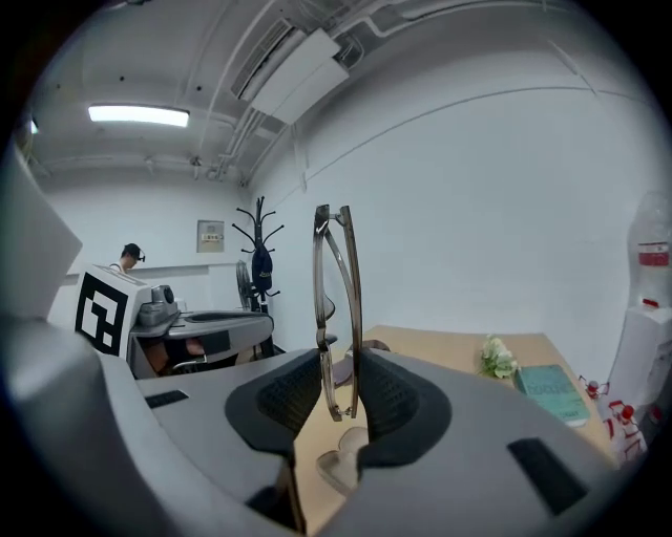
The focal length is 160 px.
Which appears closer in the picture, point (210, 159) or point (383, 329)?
point (383, 329)

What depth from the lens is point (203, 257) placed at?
2.65 meters

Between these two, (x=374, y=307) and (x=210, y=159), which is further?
(x=210, y=159)

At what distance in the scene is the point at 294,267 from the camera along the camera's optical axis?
2052 mm

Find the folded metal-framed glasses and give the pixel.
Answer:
(336,305)

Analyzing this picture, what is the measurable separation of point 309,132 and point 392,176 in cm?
159.7

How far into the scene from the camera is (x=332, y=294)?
158.9 centimetres

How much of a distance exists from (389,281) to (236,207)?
378.6cm

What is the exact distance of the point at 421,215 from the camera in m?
0.98

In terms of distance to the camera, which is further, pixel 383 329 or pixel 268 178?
pixel 268 178

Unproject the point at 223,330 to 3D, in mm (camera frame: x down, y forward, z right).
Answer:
(55, 117, -100)

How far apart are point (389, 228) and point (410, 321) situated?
0.70 meters

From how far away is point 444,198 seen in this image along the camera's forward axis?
862 millimetres

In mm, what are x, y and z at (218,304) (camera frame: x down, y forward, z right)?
(725, 2704, -2349)

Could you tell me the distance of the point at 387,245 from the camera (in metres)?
1.16

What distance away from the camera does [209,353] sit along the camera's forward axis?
0.10 meters

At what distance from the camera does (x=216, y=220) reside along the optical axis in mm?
2937

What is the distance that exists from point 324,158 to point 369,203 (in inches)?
34.76
